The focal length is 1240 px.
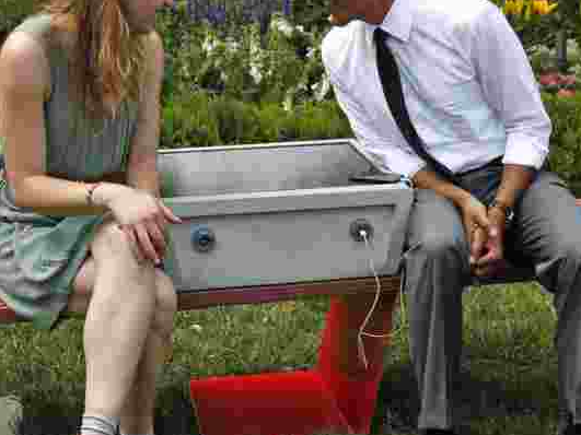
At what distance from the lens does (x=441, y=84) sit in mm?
3133

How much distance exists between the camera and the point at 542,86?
17.4ft

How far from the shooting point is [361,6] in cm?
304

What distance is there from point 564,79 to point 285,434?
2701 millimetres

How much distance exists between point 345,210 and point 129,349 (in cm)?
60

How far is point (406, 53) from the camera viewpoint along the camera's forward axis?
3.13 meters

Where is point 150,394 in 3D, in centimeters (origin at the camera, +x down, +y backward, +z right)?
(39, -277, -31)

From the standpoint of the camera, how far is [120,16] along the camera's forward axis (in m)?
2.73

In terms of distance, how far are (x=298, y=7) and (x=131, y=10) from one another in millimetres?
3413

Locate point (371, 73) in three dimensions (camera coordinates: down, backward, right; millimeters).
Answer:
(-367, -3168, 207)

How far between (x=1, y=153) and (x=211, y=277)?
561 mm

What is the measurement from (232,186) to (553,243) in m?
0.88

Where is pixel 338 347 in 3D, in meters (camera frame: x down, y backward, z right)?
(0.35, -3.33, 0.13)

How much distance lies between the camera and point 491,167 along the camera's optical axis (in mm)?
3205

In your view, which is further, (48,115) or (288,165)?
(288,165)

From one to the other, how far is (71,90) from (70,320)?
4.41 ft

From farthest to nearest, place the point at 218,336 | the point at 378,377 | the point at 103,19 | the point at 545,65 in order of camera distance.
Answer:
the point at 545,65 > the point at 218,336 > the point at 378,377 > the point at 103,19

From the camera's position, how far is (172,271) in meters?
2.84

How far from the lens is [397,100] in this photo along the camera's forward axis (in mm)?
3154

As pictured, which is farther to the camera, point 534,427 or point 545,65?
point 545,65

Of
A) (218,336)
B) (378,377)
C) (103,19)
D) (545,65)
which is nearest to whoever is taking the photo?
(103,19)

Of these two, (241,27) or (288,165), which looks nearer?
(288,165)

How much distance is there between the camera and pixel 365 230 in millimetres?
2898
